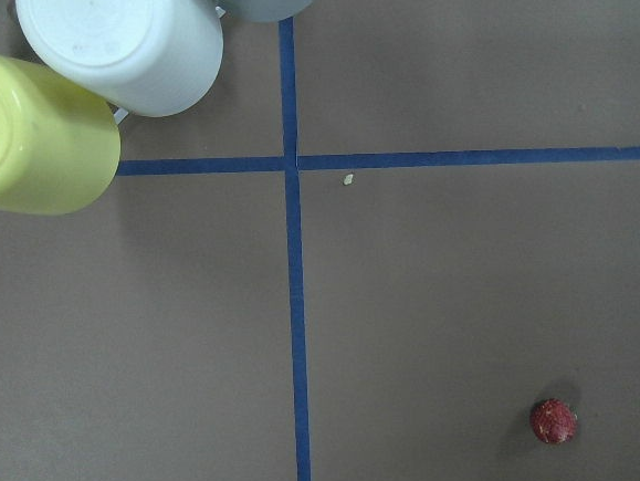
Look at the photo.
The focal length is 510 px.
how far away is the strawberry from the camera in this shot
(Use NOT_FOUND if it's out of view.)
approximately 0.353m
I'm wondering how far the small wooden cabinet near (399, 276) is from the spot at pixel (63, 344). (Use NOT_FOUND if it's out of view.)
NOT_FOUND
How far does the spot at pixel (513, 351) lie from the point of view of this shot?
approximately 0.374m
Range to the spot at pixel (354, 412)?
approximately 0.370m
